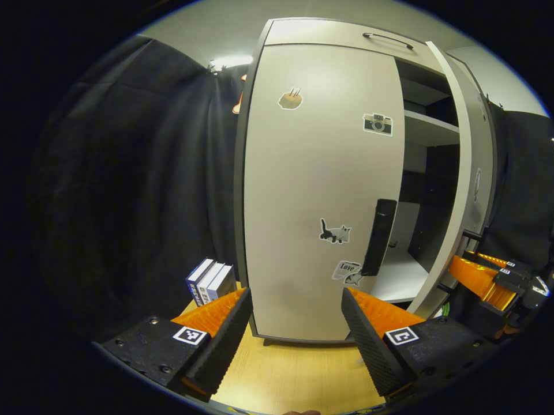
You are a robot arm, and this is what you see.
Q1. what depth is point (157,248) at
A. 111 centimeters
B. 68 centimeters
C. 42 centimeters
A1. B.

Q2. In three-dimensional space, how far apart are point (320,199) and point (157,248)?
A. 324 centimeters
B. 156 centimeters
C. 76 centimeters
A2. C.

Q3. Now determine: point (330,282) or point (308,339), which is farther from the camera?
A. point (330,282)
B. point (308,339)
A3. B.

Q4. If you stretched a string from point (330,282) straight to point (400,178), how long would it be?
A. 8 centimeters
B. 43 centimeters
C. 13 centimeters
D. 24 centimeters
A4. D.

